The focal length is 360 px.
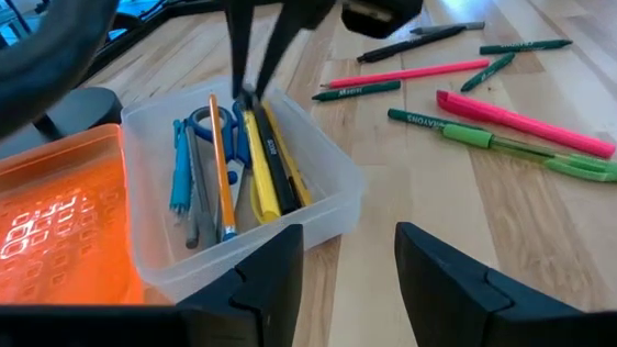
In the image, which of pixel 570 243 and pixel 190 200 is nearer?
pixel 570 243

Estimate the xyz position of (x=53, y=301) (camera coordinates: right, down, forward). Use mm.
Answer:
(-152, 76, 213)

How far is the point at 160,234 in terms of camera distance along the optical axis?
0.231 metres

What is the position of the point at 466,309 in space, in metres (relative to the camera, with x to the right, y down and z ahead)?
(0.029, 0.025, 0.064)

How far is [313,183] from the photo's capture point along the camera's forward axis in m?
0.257

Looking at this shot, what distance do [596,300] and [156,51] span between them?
0.613m

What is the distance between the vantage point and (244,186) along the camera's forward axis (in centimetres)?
26.2

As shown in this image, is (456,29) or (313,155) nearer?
(313,155)

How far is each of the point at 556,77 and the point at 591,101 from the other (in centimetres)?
4.7

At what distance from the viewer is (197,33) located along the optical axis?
608mm

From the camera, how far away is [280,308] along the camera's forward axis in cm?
7.2

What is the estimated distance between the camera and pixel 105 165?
0.325m

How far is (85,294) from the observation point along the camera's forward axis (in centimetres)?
21.4

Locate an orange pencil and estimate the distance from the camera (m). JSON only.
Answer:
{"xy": [220, 165], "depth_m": 0.262}

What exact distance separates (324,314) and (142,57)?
0.525m

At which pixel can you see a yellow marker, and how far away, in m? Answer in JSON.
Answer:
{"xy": [259, 176], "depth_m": 0.250}

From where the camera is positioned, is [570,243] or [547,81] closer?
[570,243]

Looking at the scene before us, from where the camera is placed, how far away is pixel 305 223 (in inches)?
7.45

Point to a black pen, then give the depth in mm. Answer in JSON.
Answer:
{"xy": [281, 174], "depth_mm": 253}

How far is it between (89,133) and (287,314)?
1.028ft
